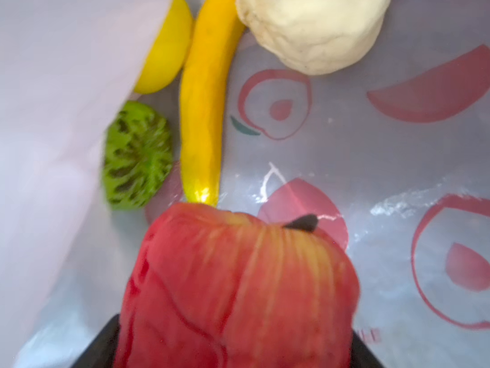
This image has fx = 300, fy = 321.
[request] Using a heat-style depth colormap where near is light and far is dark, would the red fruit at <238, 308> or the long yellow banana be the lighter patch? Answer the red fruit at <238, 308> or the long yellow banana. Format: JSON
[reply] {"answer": "the red fruit"}
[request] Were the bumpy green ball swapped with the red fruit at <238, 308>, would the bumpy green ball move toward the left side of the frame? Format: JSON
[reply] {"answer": "no"}
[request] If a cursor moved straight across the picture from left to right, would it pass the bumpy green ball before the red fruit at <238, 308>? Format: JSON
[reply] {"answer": "yes"}
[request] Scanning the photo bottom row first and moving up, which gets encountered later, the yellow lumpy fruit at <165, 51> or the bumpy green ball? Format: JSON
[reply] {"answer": "the yellow lumpy fruit"}
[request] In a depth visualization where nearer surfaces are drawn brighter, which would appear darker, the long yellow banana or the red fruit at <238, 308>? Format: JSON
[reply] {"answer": "the long yellow banana"}
